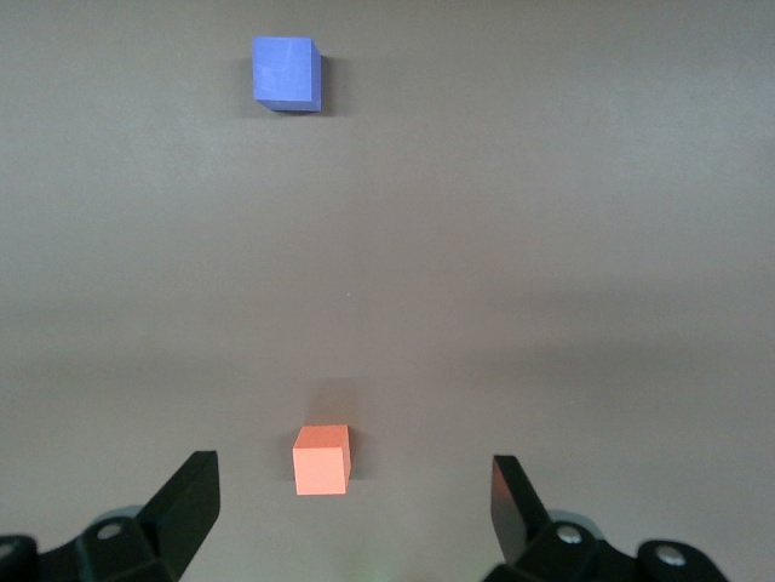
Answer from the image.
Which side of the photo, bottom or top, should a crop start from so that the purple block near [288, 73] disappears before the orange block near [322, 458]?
Top
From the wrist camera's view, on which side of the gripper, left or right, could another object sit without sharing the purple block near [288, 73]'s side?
Right
